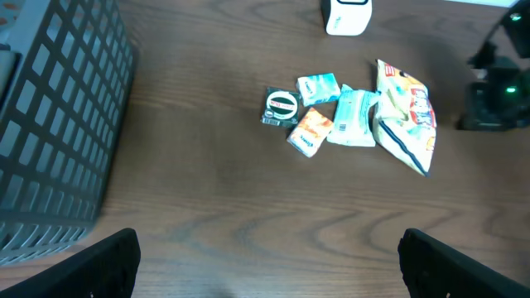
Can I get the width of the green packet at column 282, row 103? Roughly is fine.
That'd be about 6 cm.

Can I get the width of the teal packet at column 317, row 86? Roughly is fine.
That'd be about 7 cm.

